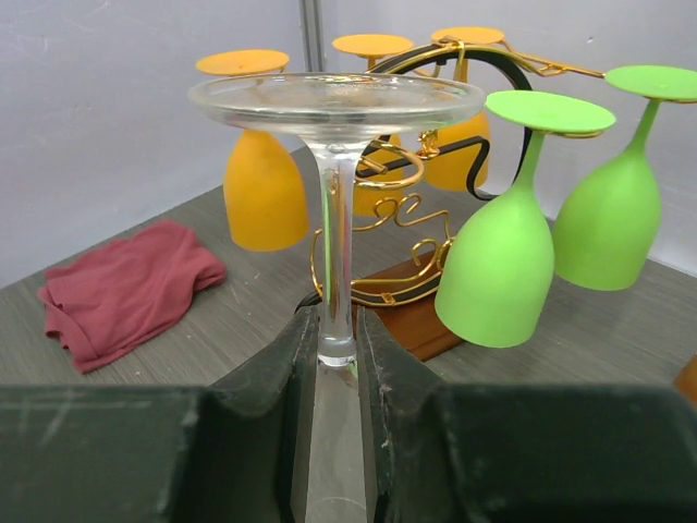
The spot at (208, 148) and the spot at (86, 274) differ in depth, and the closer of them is the spot at (86, 274).
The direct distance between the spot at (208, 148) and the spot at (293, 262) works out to 32.9 cm.
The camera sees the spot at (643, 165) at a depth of 33.4 cm.
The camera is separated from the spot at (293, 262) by 58.6 cm.
